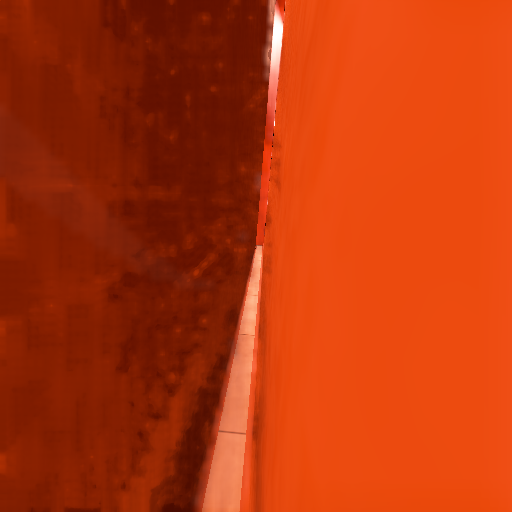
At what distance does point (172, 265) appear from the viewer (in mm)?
288

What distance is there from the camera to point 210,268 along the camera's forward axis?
50.8 cm

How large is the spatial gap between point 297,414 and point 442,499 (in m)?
0.09

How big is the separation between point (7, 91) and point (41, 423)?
0.479 ft

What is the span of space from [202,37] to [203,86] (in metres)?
0.05

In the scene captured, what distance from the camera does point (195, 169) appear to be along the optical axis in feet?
1.13

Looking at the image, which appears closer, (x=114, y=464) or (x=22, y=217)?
(x=22, y=217)

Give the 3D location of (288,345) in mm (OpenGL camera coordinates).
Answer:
(19, -53, -151)

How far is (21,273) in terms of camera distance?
106 mm

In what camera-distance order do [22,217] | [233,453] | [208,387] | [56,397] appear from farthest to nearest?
[233,453] > [208,387] > [56,397] > [22,217]

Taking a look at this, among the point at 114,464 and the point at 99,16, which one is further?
the point at 114,464

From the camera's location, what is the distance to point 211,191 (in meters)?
0.46

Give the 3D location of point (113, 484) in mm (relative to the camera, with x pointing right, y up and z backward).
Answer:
(-111, -178, -198)

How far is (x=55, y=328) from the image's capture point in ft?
0.42

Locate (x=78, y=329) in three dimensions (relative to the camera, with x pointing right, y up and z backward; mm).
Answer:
(-100, -42, -144)

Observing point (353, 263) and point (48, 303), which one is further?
point (48, 303)

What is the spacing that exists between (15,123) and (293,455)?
17.3 cm

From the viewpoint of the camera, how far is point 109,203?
16.2cm

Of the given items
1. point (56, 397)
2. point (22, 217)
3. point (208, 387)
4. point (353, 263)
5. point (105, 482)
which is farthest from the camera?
point (208, 387)

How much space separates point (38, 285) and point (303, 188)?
13.9cm

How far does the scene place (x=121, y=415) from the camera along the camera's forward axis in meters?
0.20

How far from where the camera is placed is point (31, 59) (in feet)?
0.34

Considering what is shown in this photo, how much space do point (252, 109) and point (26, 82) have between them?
4.010 ft
